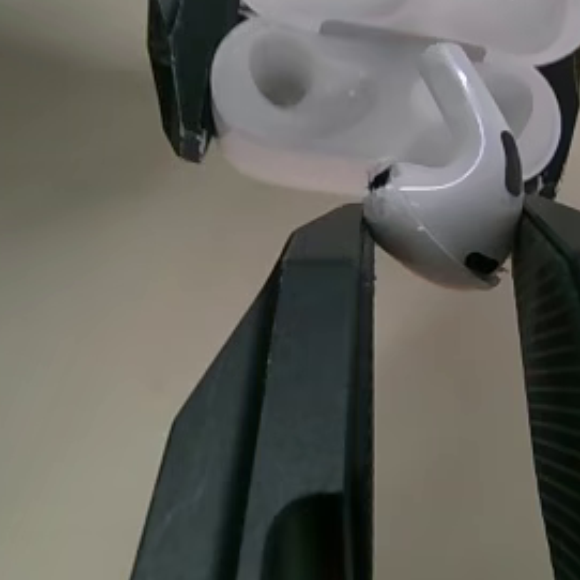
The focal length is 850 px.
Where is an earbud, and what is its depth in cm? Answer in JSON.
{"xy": [446, 221], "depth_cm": 9.4}
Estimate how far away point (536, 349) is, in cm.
8.4
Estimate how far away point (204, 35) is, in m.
0.144
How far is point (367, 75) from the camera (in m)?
0.134
